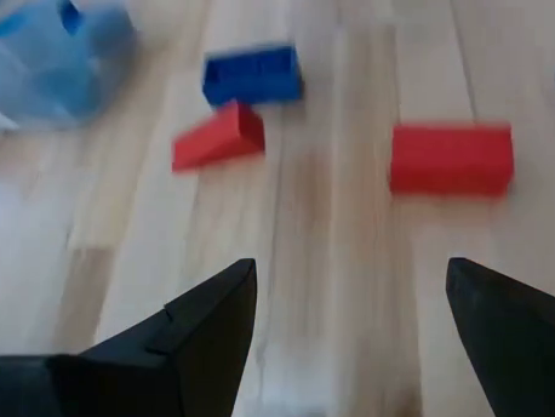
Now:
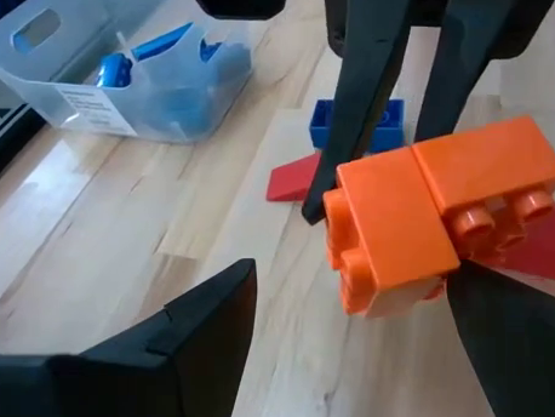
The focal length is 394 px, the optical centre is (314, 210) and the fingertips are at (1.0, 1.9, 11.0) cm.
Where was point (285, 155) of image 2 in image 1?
[183, 120]
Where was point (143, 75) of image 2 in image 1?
[9, 58]
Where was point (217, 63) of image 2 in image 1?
[90, 31]
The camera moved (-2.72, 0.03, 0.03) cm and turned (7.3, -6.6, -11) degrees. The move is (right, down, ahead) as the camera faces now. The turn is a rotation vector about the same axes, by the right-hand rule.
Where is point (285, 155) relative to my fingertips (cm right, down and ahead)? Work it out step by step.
Match in image 1: (183, 120)
Lens distortion: small
Without the rotation = (183, 120) rotated by (-7.3, 6.6, 11) degrees = (248, 155)
Disparity in x = 248 - 285 = -37 px
Pixels from centre = 248 - 314 = -66 px
Depth = (focal length * move right - pixels from centre * move ahead) / disparity = (394 * (-2.72) - (-66) * 0.03) / (-37) = (-1071.68 - (-1.98)) / (-37) = -1069.7 / (-37) = 28.9 cm
Right of the camera = (x - centre x) * depth / focal length = (285 - 314) * 28.9 / 394 = -2.1 cm
Down from the camera = (y - centre y) * depth / focal length = (155 - 210) * 28.9 / 394 = -4.0 cm
Offset = (right, down, depth) - fingertips = (-2.1, -4.0, 28.9) - (1.0, 1.9, 11.0) = (-3.1, -5.9, 17.9) cm
Between the fingers? no
